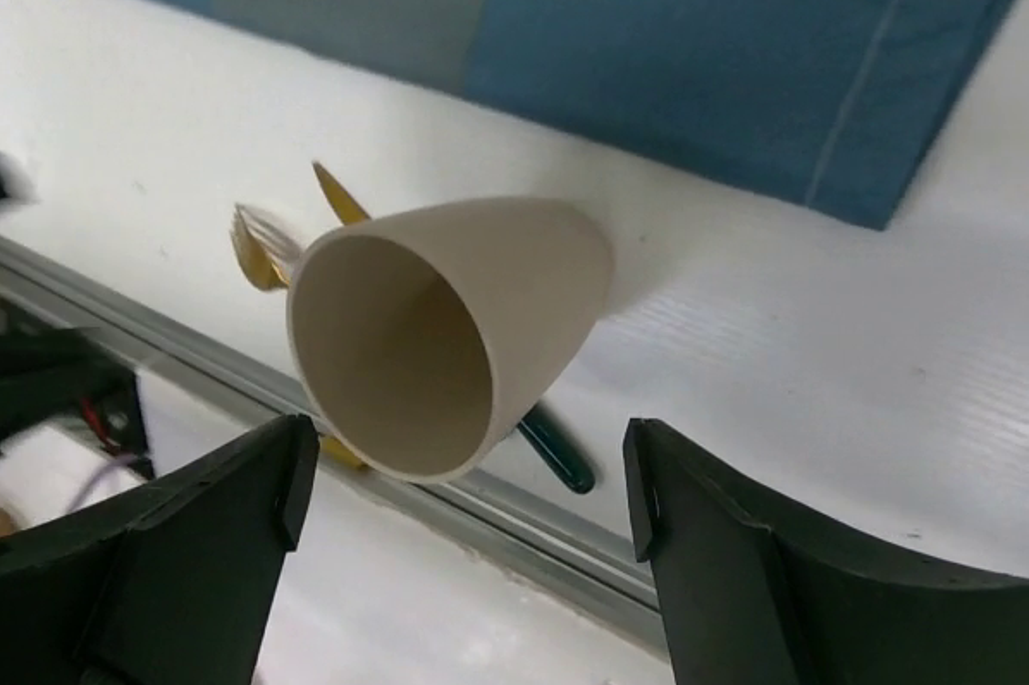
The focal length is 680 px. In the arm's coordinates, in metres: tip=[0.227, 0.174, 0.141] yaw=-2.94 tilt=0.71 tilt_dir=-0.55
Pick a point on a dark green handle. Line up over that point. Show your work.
Dark green handle: pixel (579, 479)
Where the gripper would land: (666, 279)
Gap right in the image ≈ -0.029 m
Gap up in the image ≈ -0.095 m
Image right, in the arm's axes = (cos(yaw), sin(yaw)) = (cos(-2.94), sin(-2.94)) = (-0.980, -0.200)
Image up, in the arm's axes = (-sin(yaw), cos(yaw)) = (0.200, -0.980)
Move = gap right × image right + gap up × image up = -0.029 × (-0.980, -0.200) + (-0.095) × (0.200, -0.980) = (0.009, 0.099) m
New position = tip + move = (0.227, 0.174) + (0.009, 0.099) = (0.236, 0.273) m
Distance to move = √(0.009² + 0.099²) = 0.099 m
Lined up before the move (within 0.02 m)? 0.099 ≥ 0.02, so no
